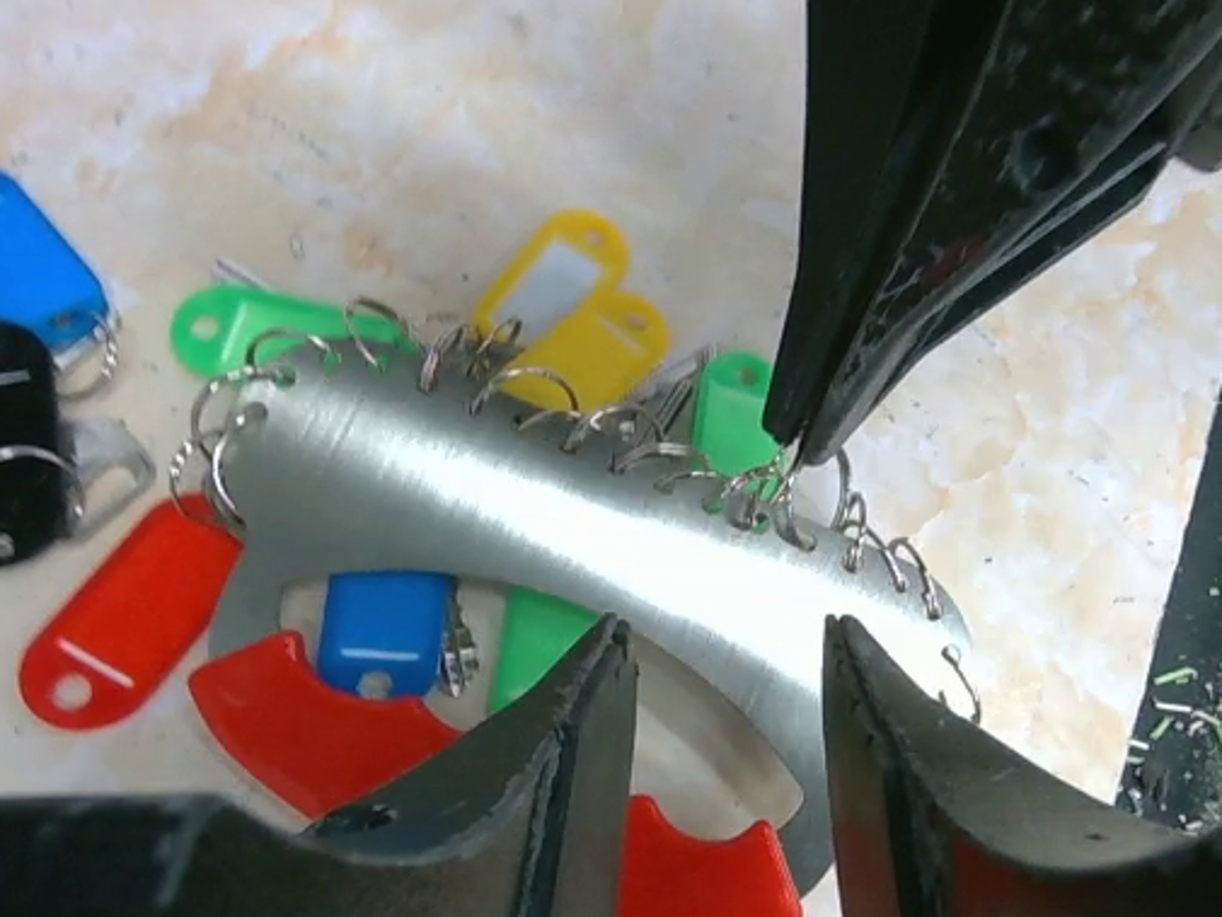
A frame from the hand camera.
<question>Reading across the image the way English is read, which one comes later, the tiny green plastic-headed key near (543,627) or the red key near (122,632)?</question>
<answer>the tiny green plastic-headed key</answer>
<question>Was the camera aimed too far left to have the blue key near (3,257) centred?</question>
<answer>no</answer>
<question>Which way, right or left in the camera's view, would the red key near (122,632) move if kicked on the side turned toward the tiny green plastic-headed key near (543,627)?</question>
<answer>left</answer>
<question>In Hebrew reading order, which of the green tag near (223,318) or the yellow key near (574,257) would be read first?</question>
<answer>the yellow key</answer>
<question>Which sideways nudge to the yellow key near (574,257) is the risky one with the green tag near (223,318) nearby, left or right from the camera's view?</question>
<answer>left</answer>
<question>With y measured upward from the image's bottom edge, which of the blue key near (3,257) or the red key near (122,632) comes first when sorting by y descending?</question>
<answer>the blue key</answer>
